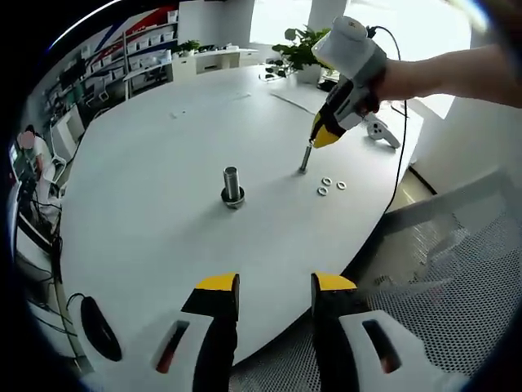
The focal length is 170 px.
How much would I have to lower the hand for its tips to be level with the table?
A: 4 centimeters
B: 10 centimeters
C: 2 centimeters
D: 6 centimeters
B
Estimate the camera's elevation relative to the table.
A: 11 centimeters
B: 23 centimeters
B
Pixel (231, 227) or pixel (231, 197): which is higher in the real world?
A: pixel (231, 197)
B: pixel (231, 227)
A
